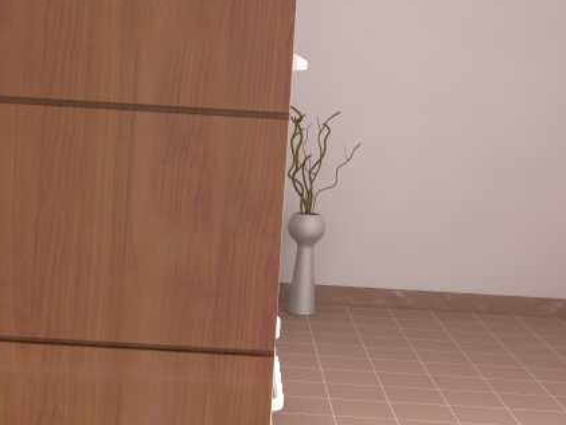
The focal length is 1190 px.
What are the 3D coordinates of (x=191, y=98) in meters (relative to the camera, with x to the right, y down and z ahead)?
(-0.15, -0.19, 1.95)

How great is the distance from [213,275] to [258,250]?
9 centimetres

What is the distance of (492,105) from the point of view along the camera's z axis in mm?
6700

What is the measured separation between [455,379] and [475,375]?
5.5 inches

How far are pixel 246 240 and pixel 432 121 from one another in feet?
15.9

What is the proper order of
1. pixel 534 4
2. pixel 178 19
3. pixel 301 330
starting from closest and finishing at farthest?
pixel 178 19 → pixel 301 330 → pixel 534 4

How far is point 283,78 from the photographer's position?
6.41 ft

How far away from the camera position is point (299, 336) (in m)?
5.85

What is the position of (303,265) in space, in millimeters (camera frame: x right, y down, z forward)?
(106, 283, 6372)

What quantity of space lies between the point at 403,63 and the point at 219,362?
4.84 meters

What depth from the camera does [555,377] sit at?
5370mm

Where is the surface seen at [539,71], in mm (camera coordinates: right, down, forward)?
(1428, -783, 6688)

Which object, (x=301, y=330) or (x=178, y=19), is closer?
(x=178, y=19)

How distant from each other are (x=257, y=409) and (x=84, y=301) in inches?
13.5

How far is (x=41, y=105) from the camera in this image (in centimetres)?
194

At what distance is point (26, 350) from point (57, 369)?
0.20 feet

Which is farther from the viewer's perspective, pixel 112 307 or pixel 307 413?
pixel 307 413

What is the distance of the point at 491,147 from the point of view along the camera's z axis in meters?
6.73

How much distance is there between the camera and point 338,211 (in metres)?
6.74

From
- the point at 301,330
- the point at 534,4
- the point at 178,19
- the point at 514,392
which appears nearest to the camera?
the point at 178,19

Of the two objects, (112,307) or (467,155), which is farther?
(467,155)

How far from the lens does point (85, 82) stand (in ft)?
6.37

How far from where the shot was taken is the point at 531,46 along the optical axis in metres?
6.67
